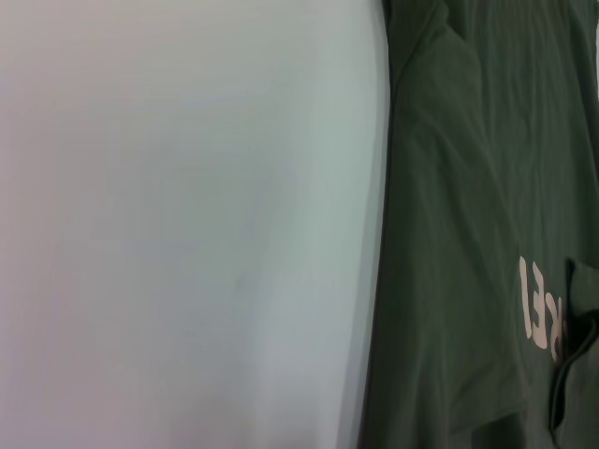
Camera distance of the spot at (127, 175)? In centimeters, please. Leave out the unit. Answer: 13.7
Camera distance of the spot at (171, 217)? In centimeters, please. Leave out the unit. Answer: 14.6
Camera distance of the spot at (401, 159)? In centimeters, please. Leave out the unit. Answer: 23.7
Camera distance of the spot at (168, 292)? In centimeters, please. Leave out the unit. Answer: 14.2
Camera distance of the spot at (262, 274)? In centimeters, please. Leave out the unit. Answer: 17.0
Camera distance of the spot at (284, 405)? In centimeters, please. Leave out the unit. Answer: 16.9
